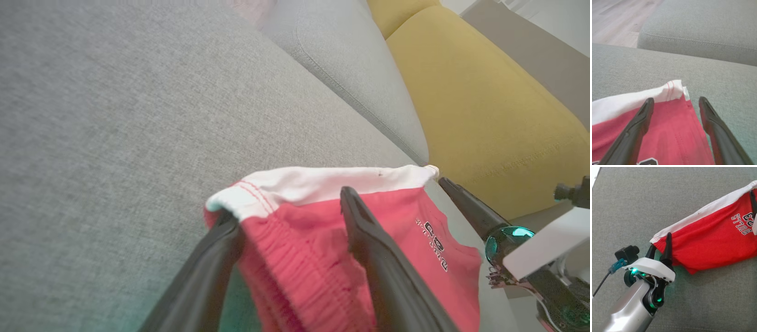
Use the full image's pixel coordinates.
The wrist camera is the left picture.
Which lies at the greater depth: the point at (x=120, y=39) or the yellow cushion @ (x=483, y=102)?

The yellow cushion @ (x=483, y=102) lies farther out.

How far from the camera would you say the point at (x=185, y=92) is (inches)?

The point at (x=185, y=92) sits about 5.4 in away.

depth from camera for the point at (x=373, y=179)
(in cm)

Its depth is about 19.0 cm.

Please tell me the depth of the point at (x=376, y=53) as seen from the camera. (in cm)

It's 71.8 cm away.

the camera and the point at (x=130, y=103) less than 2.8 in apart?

No

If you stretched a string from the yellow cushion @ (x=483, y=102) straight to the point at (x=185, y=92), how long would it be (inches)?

approx 34.0 in

